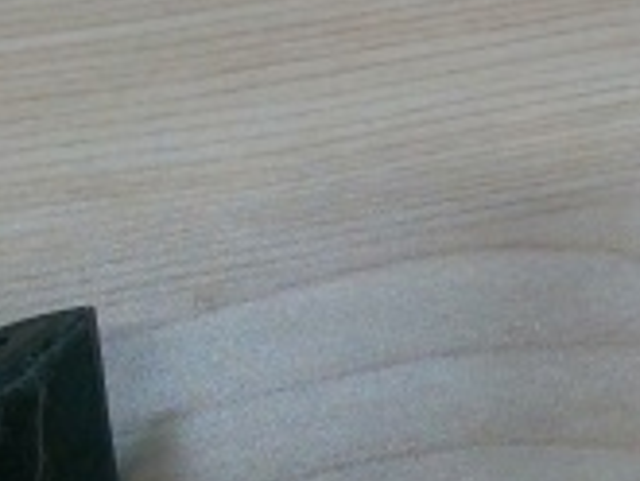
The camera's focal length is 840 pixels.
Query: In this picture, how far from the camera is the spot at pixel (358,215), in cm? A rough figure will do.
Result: 12 centimeters, roughly.
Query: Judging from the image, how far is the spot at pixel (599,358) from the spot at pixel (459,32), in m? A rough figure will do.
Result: Approximately 0.06 meters.
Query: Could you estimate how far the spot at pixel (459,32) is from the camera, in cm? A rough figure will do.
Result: Its depth is about 13 centimeters.
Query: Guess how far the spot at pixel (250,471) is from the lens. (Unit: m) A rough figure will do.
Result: About 0.10 meters from the camera.
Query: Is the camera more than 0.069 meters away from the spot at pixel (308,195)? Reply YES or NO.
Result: YES
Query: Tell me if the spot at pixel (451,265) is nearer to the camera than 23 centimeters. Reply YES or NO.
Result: YES
